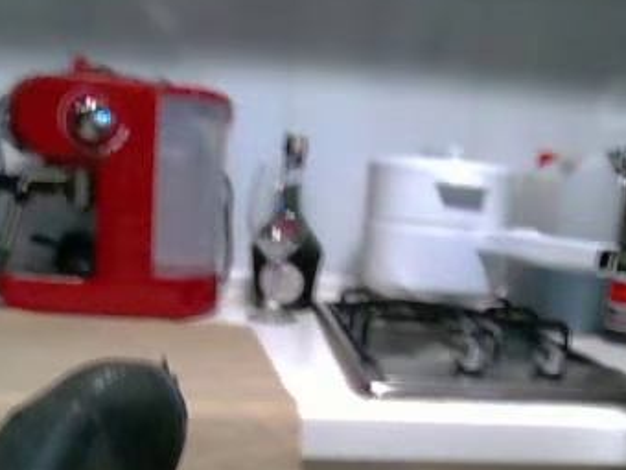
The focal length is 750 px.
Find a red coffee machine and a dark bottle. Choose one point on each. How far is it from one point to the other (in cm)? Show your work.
Red coffee machine: pixel (127, 152), depth ≈ 79.3 cm
Dark bottle: pixel (286, 249), depth ≈ 89.6 cm
Offset in the image plane ≈ 18.7 cm
Depth offset = 89.6 - 79.3 = 10.3 cm
Straight-line distance = √(offset in the image plane² + depth offset²) = √(18.7² + 10.3²) = 21.3 cm
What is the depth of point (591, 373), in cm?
67.7
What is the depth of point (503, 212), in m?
0.856
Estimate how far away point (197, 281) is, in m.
0.851
